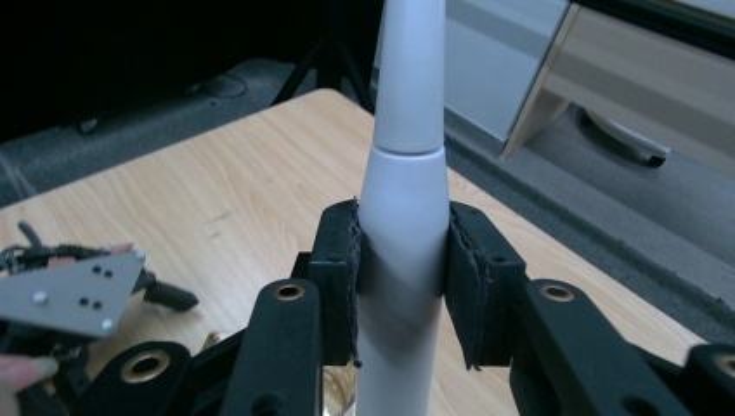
less depth (the spot at column 604, row 28 vs the spot at column 240, row 63) ... the spot at column 604, row 28
the spot at column 155, row 85 depth estimate ... 4.7 feet
measured depth of the spot at column 347, row 182 ... 1.6 feet
range to the spot at column 59, row 137 ... 4.5 feet
the spot at column 39, row 377 z-depth ... 0.7 feet
camera-to-spot at column 139, row 68 distance ... 4.4 feet
